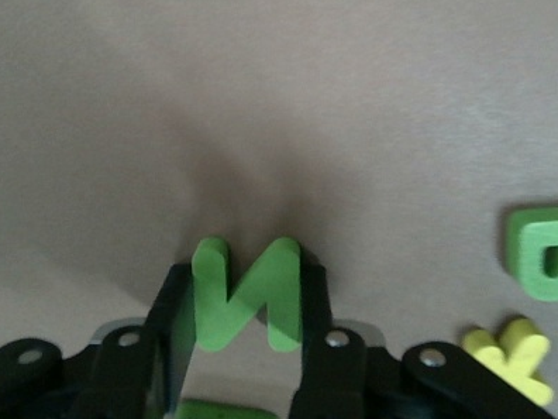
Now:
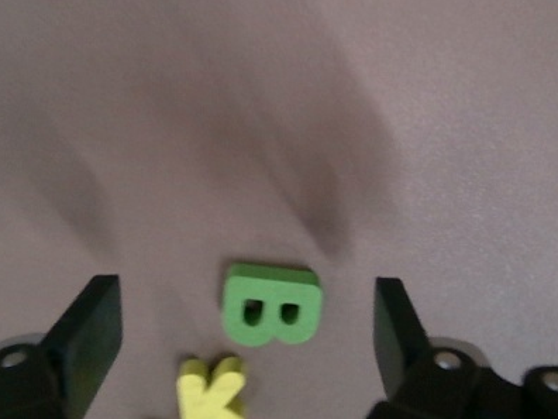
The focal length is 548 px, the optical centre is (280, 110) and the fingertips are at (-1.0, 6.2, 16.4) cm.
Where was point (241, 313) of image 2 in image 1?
[541, 265]
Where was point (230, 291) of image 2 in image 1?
[525, 242]
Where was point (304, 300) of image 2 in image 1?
out of view
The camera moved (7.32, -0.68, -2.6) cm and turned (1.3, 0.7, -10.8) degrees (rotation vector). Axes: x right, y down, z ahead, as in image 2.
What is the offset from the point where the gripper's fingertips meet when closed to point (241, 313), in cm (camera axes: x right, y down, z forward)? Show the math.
Same point in image 1: (541, 265)
Lens distortion: small
With the camera's turn undone = (541, 265) rotated by (-1.3, -0.7, 10.8) degrees = (500, 323)
Disparity in x = 500 - 241 = 259 px
Pixels from centre = 500 - 280 = 220 px
Depth = (focal length · move right - pixels from centre · move ahead) / disparity = (548 · 7.32 - 220 · (-2.6)) / 259 = (4011.36 - (-572)) / 259 = 4583.36 / 259 = 17.7 cm
Right of the camera = (x - centre x) · depth / focal length = (241 - 280) · 17.7 / 548 = -1.3 cm
Down from the camera = (y - centre y) · depth / focal length = (313 - 110) · 17.7 / 548 = 6.6 cm
Offset = (right, down, depth) - fingertips = (-1.3, 6.6, 17.7) - (-1.0, 6.2, 16.4) = (-0.3, 0.4, 1.3) cm
Between the fingers? maybe
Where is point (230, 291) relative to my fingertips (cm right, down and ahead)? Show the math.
Same point in image 1: (525, 242)
Lens distortion: small
With the camera's turn undone = (525, 242) rotated by (-1.3, -0.7, 10.8) degrees = (488, 298)
Disparity in x = 488 - 230 = 258 px
Pixels from centre = 488 - 280 = 208 px
Depth = (focal length · move right - pixels from centre · move ahead) / disparity = (548 · 7.32 - 208 · (-2.6)) / 258 = (4011.36 - (-540.8)) / 258 = 4552.16 / 258 = 17.6 cm
Right of the camera = (x - centre x) · depth / focal length = (230 - 280) · 17.6 / 548 = -1.6 cm
Down from the camera = (y - centre y) · depth / focal length = (291 - 110) · 17.6 / 548 = 5.8 cm
Offset = (right, down, depth) - fingertips = (-1.6, 5.8, 17.6) - (-1.0, 6.2, 16.4) = (-0.6, -0.4, 1.2) cm
Between the fingers? maybe
